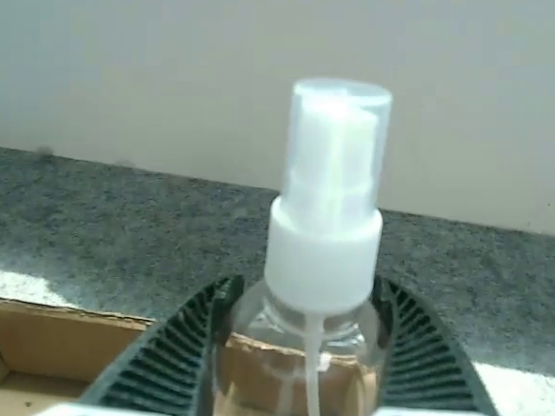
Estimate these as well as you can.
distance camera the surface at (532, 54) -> 22.0 cm
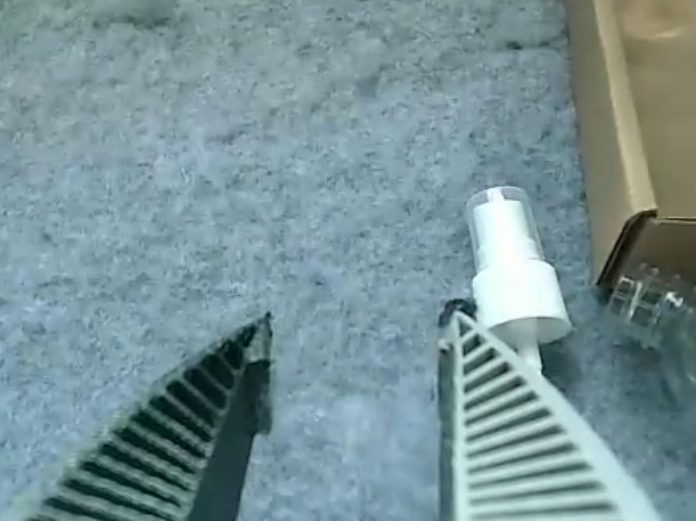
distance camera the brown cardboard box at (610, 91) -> 18.5 cm
